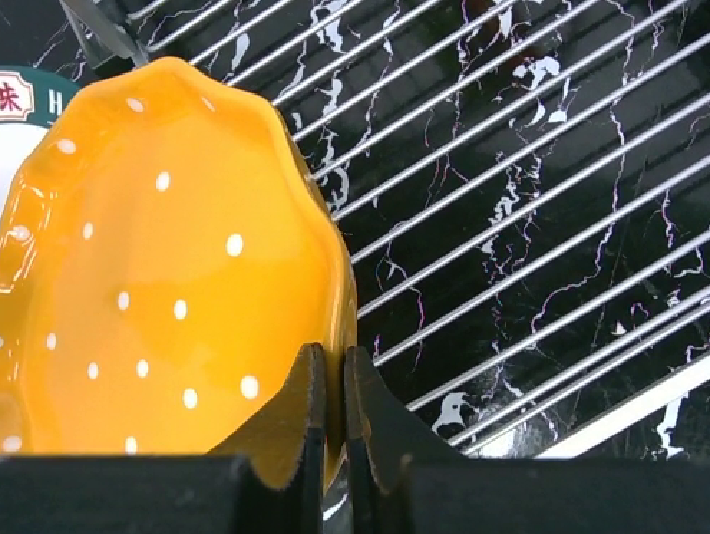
The z-distance from the camera to pixel [456, 352] is 11.5 inches.
The z-distance from the camera to pixel [106, 142] is 8.8 inches.
The z-distance from the camera to pixel [32, 385] is 9.2 inches.
The z-distance from the camera to pixel [58, 49] is 14.8 inches.
The z-distance from the camera to pixel [270, 59] is 13.6 inches.
The z-distance from the camera to pixel [426, 391] is 11.5 inches.
Straight-line distance, pixel [32, 385] to pixel [306, 237]: 6.1 inches.
The distance from the camera to pixel [306, 237] is 6.4 inches.
